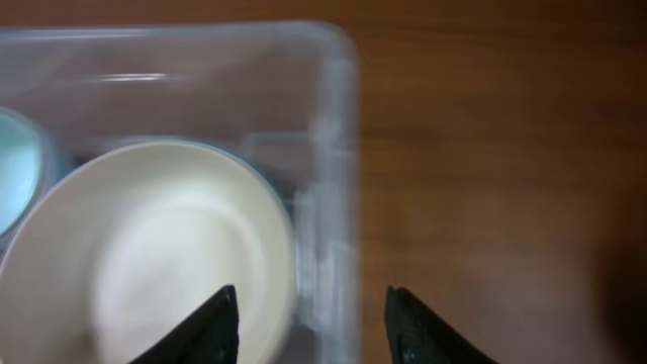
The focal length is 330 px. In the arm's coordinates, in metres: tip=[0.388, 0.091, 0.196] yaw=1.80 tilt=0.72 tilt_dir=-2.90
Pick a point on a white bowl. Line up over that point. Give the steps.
White bowl: at (160, 226)
Going straight down, the gripper lands at: (324, 287)
Gap right in the picture ≈ -0.146 m
Gap up in the picture ≈ 0.049 m
Picture right, in the arm's axes = (cos(yaw), sin(yaw)) = (cos(1.80), sin(1.80)) = (-0.227, 0.974)
Picture up, in the arm's axes = (-sin(yaw), cos(yaw)) = (-0.974, -0.227)
Move = gap right * picture right + gap up * picture up = -0.146 * (-0.227, 0.974) + 0.049 * (-0.974, -0.227) = (-0.015, -0.153) m
Target = tip + move = (0.388, 0.091) + (-0.015, -0.153) = (0.373, -0.062) m
Length of the move = sqrt((-0.015)^2 + (-0.153)^2) = 0.154 m
Lined up already (within 0.02 m)? 0.154 >= 0.02, so no
